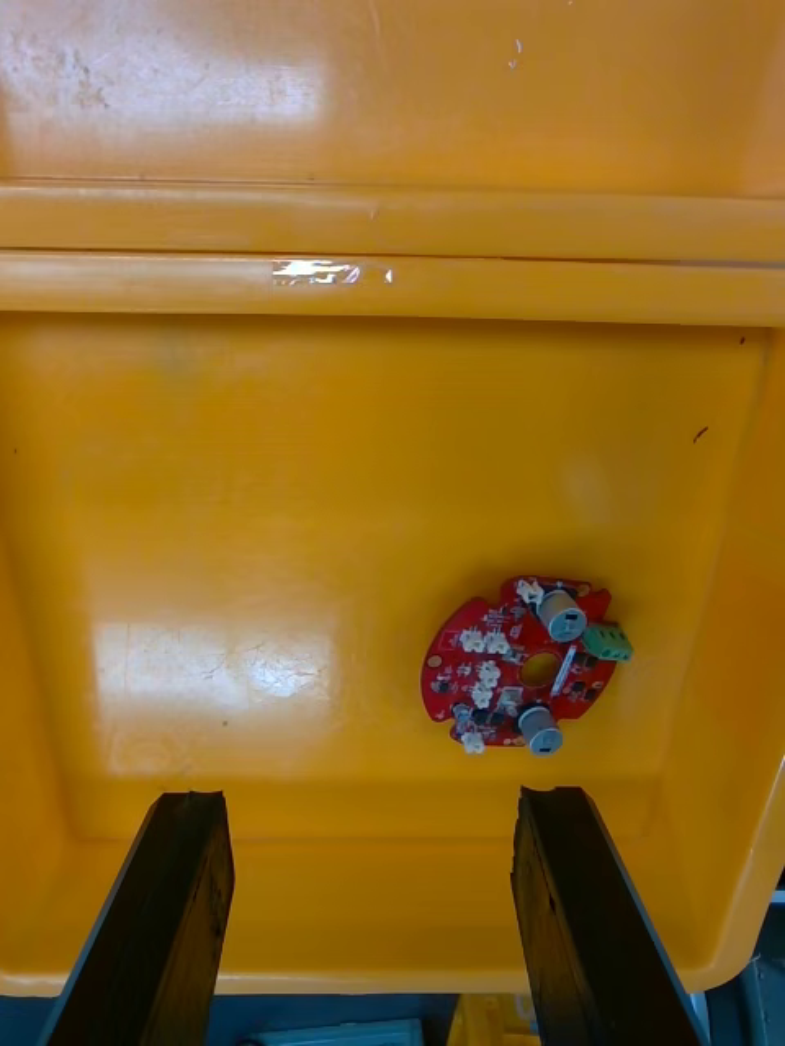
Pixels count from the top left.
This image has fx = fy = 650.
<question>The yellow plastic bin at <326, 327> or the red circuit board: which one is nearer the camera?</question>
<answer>The yellow plastic bin</answer>
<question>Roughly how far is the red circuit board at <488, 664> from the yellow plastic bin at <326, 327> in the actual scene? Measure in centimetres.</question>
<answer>15.1 cm</answer>
